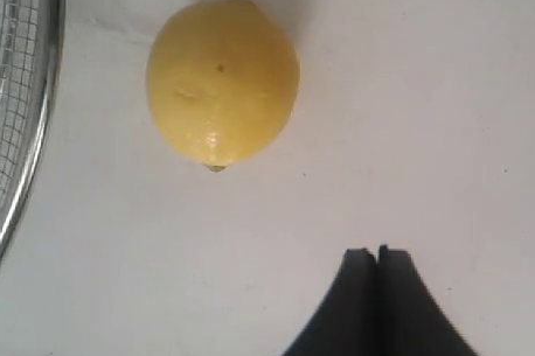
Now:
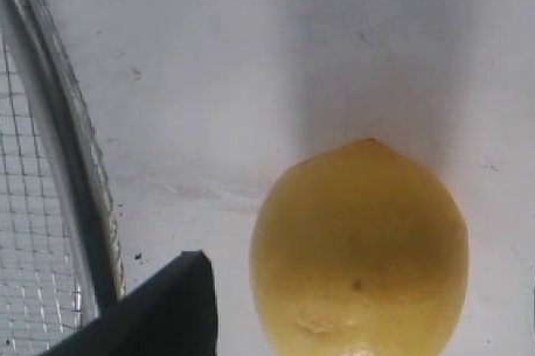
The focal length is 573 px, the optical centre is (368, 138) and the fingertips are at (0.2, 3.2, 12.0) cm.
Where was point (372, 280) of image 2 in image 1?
[231, 69]
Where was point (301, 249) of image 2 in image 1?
[188, 42]
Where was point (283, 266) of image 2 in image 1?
[173, 52]
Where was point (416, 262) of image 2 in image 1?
[263, 66]
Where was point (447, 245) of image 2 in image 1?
[285, 69]
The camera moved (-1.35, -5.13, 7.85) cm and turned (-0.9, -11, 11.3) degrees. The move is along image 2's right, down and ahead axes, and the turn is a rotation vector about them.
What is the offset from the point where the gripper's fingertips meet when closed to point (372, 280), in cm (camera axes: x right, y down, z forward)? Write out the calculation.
Same point in image 1: (231, 69)
Lens distortion: small
Without the rotation = (231, 69) rotated by (0.9, 11, -11.3) degrees = (331, 79)
Shift in y = 79 - 280 = -201 px
Pixels from centre = 79 - 138 = -59 px
Depth = (focal length * move down - pixels from centre * move ahead) / shift = (573 * (-5.13) - (-59) * 7.85) / (-201) = (-2939.49 - (-463.15)) / (-201) = -2476.34 / (-201) = 12.3 cm
Right of the camera = (x - centre x) * depth / focal length = (372 - 368) * 12.3 / 573 = 0.1 cm
Down from the camera = (y - centre y) * depth / focal length = (280 - 138) * 12.3 / 573 = 3.0 cm
From the fingertips = (right, down, depth) - fingertips = (0.1, 3.0, 12.3) - (0.2, 3.2, 12.0) = (-0.1, -0.2, 0.3) cm
Would the fingertips close on that exact spot? yes
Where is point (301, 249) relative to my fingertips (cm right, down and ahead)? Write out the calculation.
Same point in image 1: (188, 42)
Lens distortion: small
Without the rotation = (188, 42) rotated by (0.9, 11, -11.3) degrees = (287, 62)
Shift in y = 62 - 249 = -187 px
Pixels from centre = 62 - 138 = -76 px
Depth = (focal length * move down - pixels from centre * move ahead) / shift = (573 * (-5.13) - (-76) * 7.85) / (-187) = (-2939.49 - (-596.6)) / (-187) = -2342.89 / (-187) = 12.5 cm
Right of the camera = (x - centre x) * depth / focal length = (301 - 368) * 12.5 / 573 = -1.5 cm
Down from the camera = (y - centre y) * depth / focal length = (249 - 138) * 12.5 / 573 = 2.4 cm
From the fingertips = (right, down, depth) - fingertips = (-1.5, 2.4, 12.5) - (0.2, 3.2, 12.0) = (-1.7, -0.8, 0.5) cm
Would the fingertips close on that exact spot? maybe
